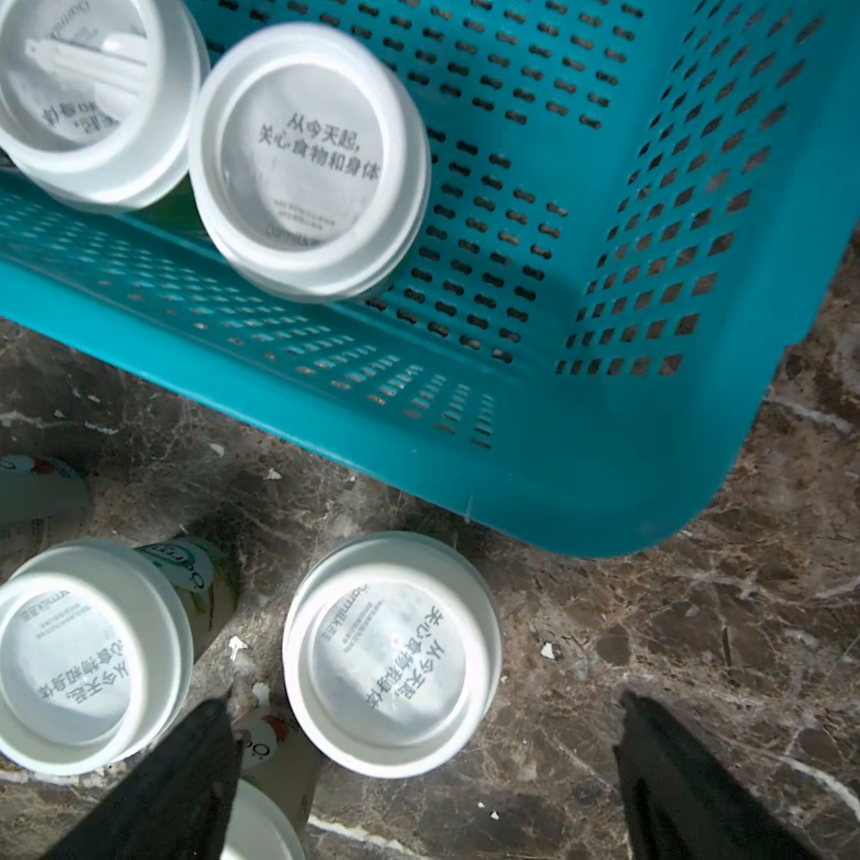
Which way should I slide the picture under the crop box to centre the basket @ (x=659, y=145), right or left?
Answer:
left
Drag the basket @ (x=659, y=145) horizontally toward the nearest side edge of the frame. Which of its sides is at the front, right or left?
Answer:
right
